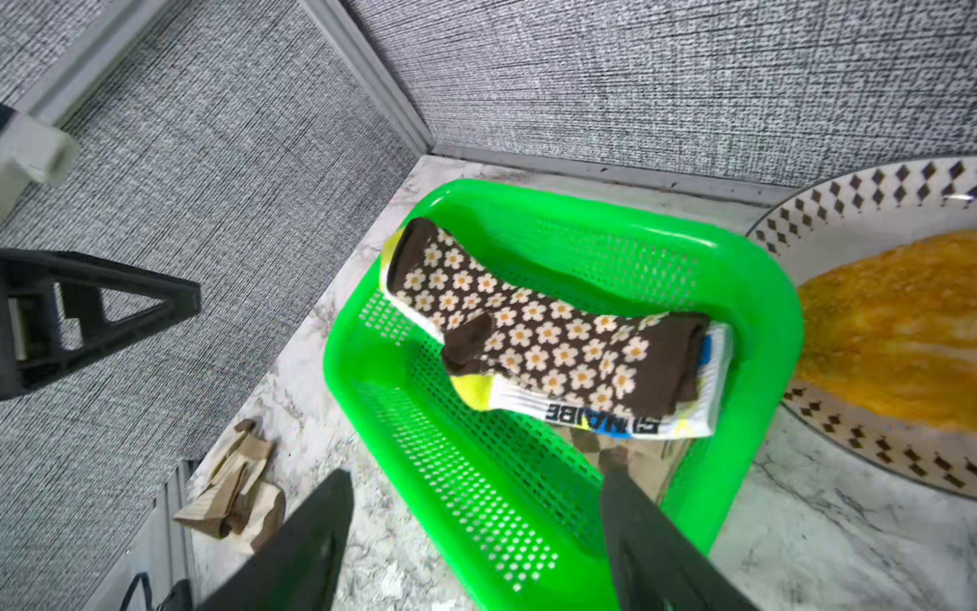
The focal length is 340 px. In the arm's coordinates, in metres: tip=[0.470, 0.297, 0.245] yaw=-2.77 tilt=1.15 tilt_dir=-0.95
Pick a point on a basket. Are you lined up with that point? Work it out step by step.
Basket: at (500, 489)
Going straight down, the gripper lands at: (623, 535)
Offset right in the picture ~ -0.091 m
Offset up in the picture ~ 0.032 m
Picture right, in the arm's axes = (cos(yaw), sin(yaw)) = (cos(-2.77), sin(-2.77)) = (-0.932, -0.363)
Picture up, in the arm's axes = (-sin(yaw), cos(yaw)) = (0.363, -0.932)
Move = offset right * picture right + offset up * picture up = -0.091 * (-0.932, -0.363) + 0.032 * (0.363, -0.932) = (0.096, 0.003) m
Target = tip + move = (0.470, 0.297) + (0.096, 0.003) = (0.566, 0.300) m
Distance to move = sqrt(0.096**2 + 0.003**2) = 0.096 m
Lined up (within 0.02 m)? 0.096 >= 0.02, so no
